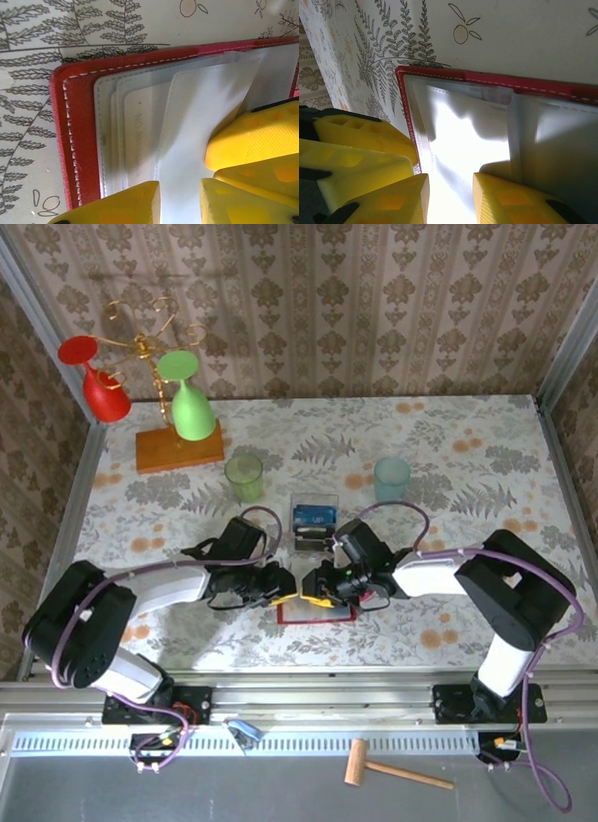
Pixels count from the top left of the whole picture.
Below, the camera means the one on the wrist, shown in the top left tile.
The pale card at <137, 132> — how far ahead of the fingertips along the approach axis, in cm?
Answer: 1.0 cm.
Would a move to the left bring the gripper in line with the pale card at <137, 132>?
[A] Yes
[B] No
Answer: A
